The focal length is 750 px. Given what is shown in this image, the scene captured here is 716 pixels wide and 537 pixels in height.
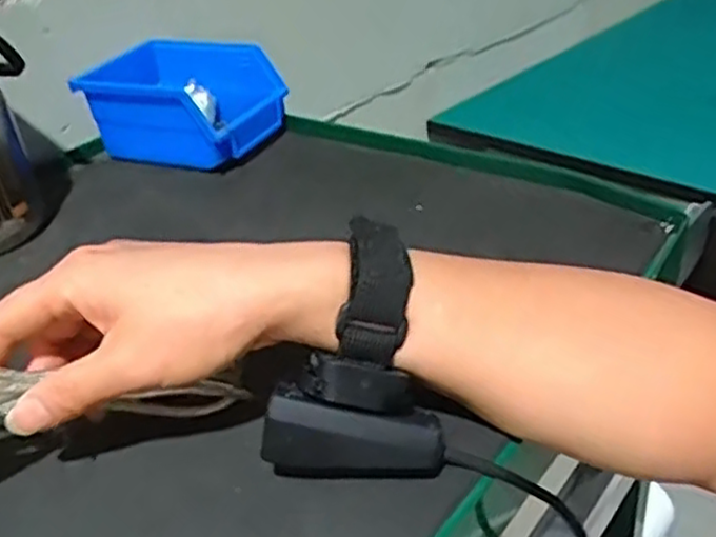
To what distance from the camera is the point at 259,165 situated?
599 mm

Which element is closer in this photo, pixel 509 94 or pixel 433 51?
pixel 509 94

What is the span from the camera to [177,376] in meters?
0.293

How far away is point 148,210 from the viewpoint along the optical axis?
56.3 cm

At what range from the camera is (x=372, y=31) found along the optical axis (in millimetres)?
1364

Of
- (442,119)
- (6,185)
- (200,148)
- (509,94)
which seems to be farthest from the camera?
(442,119)

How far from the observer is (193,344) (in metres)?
0.288

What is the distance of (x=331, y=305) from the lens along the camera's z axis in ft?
0.955

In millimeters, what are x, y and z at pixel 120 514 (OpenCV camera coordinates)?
(-98, 102, 312)

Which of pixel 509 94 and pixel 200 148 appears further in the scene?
pixel 509 94

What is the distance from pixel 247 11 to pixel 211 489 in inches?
46.87

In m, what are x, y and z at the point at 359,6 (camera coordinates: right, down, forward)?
(0.003, -0.447, 1.286)

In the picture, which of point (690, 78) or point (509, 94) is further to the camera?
point (509, 94)

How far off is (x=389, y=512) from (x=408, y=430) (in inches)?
1.48

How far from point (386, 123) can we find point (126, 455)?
0.861 m

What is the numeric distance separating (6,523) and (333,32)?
1.228 metres

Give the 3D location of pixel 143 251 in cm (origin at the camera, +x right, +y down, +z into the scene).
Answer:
(-8.5, -0.7, 30.0)

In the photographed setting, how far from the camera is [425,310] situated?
298mm

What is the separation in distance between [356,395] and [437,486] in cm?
5.4

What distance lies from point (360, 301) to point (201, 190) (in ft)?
1.084

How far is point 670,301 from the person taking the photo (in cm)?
31.6

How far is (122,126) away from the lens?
61.8cm

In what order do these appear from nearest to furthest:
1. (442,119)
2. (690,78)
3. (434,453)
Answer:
(434,453), (690,78), (442,119)
